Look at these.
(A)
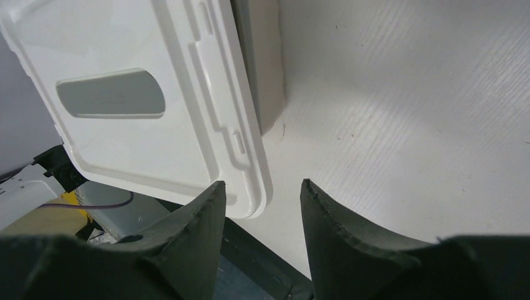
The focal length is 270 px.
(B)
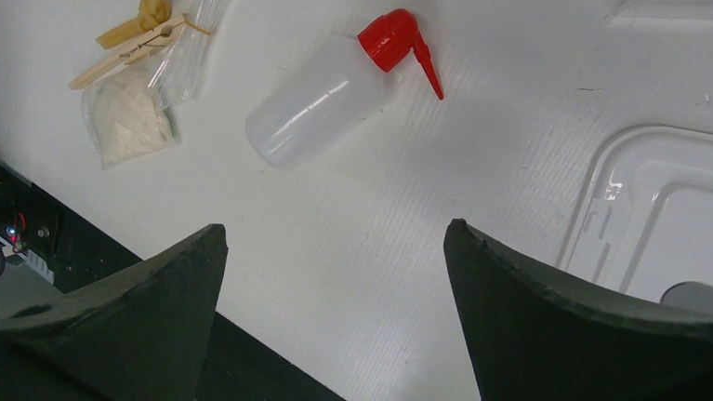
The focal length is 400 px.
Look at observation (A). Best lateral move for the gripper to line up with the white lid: left.
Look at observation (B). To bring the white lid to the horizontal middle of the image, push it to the left.
